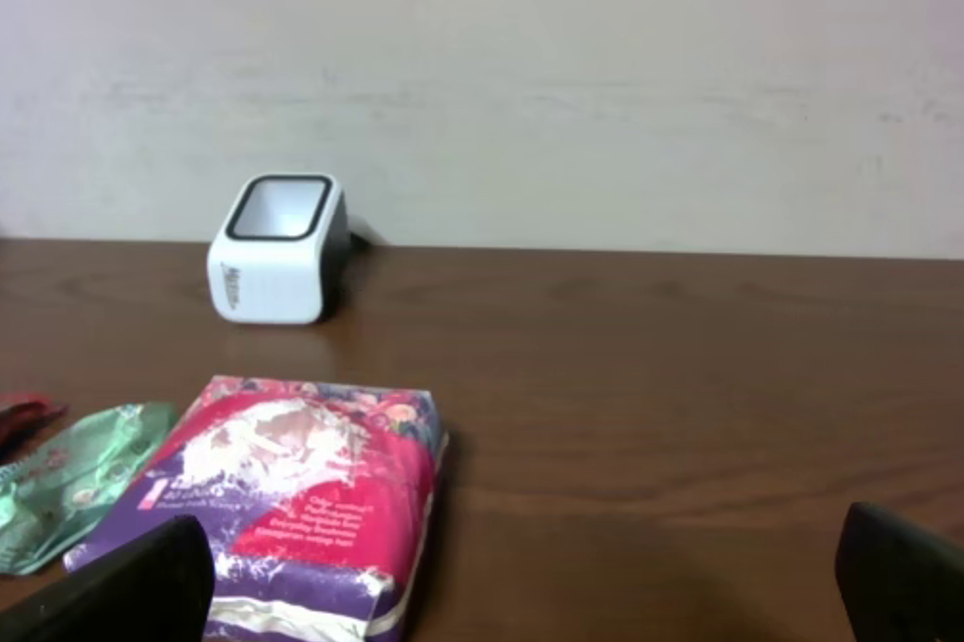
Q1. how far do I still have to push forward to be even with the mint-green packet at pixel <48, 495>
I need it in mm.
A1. 161 mm

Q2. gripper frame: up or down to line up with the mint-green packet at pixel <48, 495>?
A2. Down

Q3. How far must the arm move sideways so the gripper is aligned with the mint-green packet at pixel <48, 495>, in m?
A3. Left by 0.221 m

